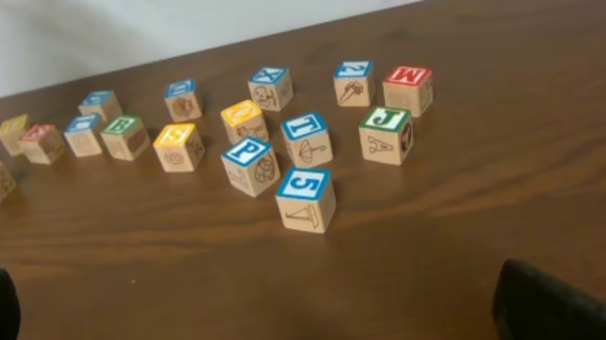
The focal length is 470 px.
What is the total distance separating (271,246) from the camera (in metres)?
0.319

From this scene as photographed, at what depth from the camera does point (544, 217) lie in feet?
0.982

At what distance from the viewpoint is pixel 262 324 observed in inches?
10.76

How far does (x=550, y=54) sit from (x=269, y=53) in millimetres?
286

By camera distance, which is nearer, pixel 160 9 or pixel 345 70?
pixel 345 70

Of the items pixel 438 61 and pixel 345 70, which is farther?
pixel 438 61

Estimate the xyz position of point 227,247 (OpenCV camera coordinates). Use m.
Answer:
(-0.053, 0.053, 0.324)

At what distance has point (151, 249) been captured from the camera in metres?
0.336

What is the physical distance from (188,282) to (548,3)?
46.3cm

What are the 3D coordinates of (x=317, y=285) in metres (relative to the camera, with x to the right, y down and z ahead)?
(0.008, 0.068, 0.288)

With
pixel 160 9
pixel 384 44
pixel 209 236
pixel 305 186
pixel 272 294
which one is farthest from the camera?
pixel 160 9

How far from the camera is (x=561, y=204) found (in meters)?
0.305

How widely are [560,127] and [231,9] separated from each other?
38.5cm

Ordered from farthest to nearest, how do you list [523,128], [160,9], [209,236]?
[160,9], [523,128], [209,236]

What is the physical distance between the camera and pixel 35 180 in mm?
433

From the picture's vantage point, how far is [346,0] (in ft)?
1.904

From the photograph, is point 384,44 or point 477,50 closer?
point 477,50

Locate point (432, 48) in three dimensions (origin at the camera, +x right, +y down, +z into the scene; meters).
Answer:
(0.129, -0.123, 0.488)

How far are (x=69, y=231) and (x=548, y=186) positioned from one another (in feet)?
1.146

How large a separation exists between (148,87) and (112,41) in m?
0.102

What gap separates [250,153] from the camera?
0.350m

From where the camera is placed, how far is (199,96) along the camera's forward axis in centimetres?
47.1

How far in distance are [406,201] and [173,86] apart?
10.33 inches
